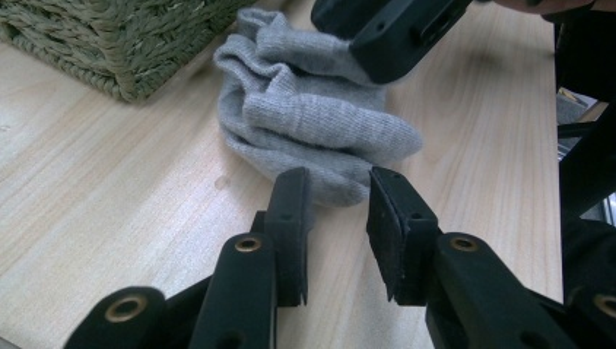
- Estimate depth: point [27, 78]. In mm, please. No need to be exact. Number only.
= 132
- What's the z-distance of point [92, 48] from the camera, in mm? No need to be exact. Number only.
= 117
- Depth-wise, which is further back, point [89, 34] or point [294, 184]?
= point [89, 34]
- Which is at a greater distance from the camera, point [478, 24] or point [584, 181]?
= point [584, 181]
- What's the length of the vector from point [27, 78] to point [584, 181], in mm? No need to be exact. Number only.
= 482
